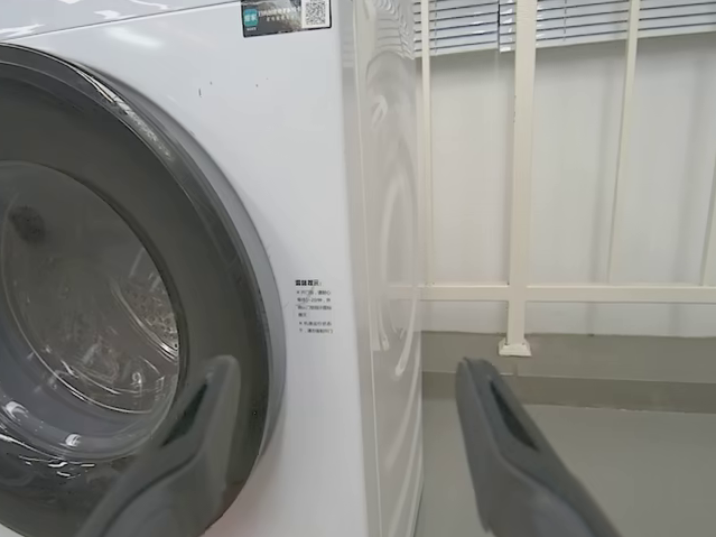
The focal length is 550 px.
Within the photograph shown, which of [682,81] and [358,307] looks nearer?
[358,307]

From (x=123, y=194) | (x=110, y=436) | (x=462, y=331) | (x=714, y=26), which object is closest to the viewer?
(x=123, y=194)

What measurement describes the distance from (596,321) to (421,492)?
72.3 cm

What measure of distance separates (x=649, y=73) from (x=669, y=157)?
0.602 feet

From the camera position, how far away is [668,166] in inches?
48.04

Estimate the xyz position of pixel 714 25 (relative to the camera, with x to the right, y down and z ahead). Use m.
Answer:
(0.697, -0.478, 1.106)

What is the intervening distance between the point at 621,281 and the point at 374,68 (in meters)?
1.017

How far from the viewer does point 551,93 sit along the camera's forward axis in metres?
1.220

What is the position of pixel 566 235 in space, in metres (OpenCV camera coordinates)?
(0.476, -0.074, 1.296)

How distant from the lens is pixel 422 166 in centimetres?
125.0

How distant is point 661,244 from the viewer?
4.154 ft

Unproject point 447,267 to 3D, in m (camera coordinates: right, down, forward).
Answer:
(0.212, -0.002, 1.349)

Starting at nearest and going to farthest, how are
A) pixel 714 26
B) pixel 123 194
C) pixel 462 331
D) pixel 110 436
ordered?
pixel 123 194 < pixel 110 436 < pixel 714 26 < pixel 462 331

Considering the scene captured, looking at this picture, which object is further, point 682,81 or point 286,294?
point 682,81

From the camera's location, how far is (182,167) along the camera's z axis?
389mm

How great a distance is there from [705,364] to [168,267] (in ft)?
4.061

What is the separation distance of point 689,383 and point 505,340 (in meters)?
0.381

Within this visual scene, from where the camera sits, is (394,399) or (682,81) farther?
(682,81)

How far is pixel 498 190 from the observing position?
1.279 metres

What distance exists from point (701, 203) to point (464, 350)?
605 millimetres

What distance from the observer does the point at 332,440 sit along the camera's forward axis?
0.470m

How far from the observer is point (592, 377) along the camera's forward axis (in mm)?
1207

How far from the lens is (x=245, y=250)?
0.409 meters
